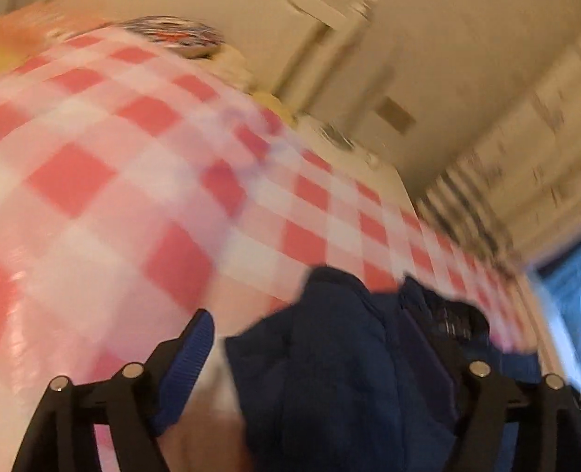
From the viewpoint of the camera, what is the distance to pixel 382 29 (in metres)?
0.84

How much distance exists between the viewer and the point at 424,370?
8.0cm

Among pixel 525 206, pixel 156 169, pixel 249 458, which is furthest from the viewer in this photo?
pixel 525 206

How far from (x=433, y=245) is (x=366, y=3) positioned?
2.881ft

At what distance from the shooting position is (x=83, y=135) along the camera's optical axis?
17.2 centimetres

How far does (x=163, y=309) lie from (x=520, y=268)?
910 millimetres

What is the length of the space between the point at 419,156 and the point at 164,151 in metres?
1.23

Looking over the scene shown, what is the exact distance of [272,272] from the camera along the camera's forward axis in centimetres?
26.4

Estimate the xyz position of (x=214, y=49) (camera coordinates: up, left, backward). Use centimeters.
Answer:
(58.2, 24.4, -73.8)

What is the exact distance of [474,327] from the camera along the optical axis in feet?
1.16

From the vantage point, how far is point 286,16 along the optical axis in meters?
0.80

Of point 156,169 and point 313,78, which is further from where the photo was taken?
point 313,78

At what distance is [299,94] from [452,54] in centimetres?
66.5

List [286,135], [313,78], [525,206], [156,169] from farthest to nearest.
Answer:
[313,78]
[525,206]
[286,135]
[156,169]

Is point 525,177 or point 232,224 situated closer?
point 232,224

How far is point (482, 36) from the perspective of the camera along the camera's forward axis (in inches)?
30.04

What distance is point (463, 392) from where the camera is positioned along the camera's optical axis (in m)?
0.06

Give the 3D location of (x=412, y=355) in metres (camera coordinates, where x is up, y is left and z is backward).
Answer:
(-0.043, -0.044, -0.090)

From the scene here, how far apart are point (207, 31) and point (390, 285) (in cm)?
88.0

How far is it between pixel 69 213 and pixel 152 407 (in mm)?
139

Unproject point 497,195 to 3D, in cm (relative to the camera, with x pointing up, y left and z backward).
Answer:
(15.1, -76.2, -85.2)

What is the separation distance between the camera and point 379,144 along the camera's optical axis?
1167 mm

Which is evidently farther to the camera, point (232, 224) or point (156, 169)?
point (232, 224)
